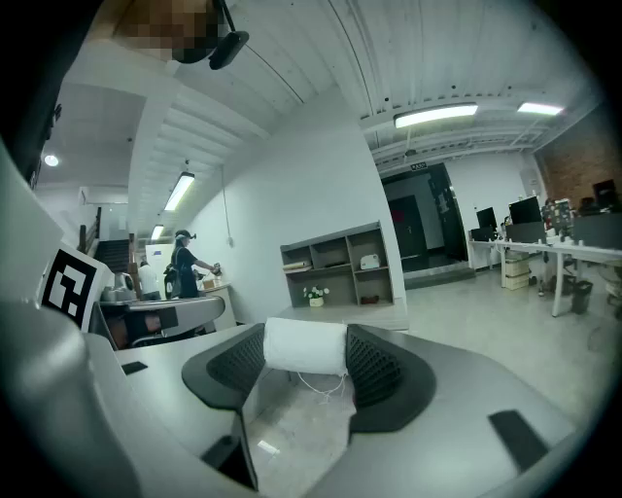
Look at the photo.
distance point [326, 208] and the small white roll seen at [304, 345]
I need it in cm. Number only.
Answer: 119.6
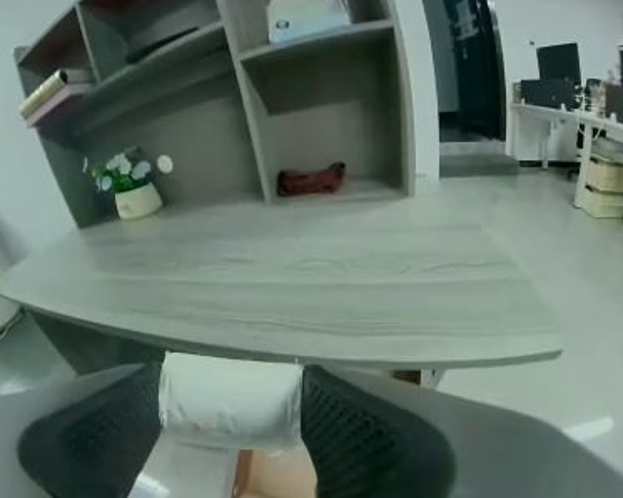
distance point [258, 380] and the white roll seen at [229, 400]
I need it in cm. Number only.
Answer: 1.4
